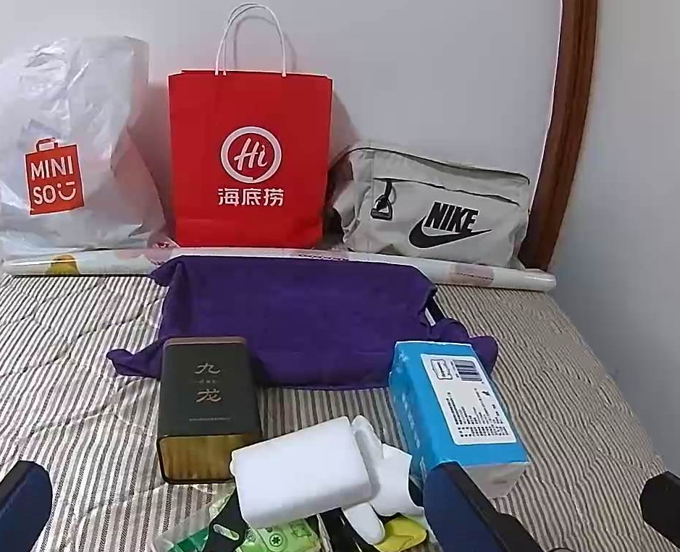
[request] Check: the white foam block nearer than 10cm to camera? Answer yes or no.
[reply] no
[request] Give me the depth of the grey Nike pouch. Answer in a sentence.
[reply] It's about 68.4cm away.
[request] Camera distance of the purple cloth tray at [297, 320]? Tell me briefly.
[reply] Close to 54.0cm.
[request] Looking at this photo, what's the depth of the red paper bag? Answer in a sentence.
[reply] It's 61.9cm away.
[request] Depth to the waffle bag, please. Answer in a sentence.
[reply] This image doesn't seem to have a waffle bag in it.
